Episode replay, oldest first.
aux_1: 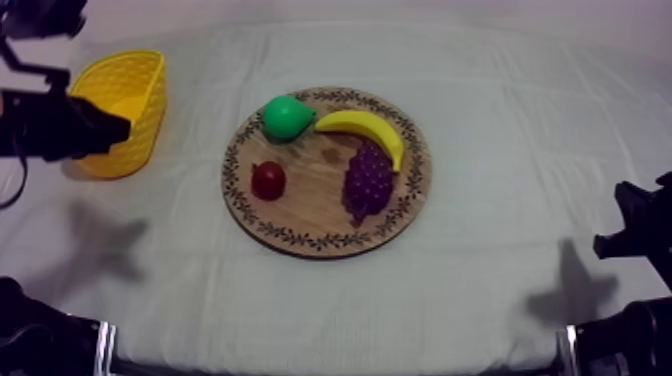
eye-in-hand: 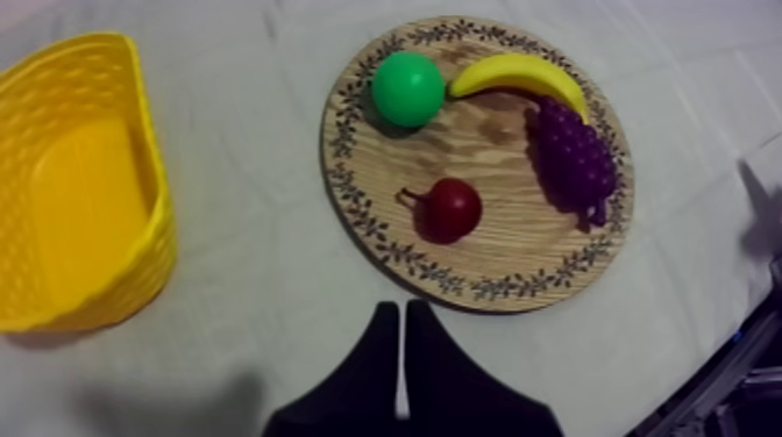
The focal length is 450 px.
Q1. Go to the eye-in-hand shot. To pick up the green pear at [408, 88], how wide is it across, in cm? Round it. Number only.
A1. 6

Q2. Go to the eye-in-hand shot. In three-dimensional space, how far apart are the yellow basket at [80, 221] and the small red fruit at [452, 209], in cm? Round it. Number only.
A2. 34

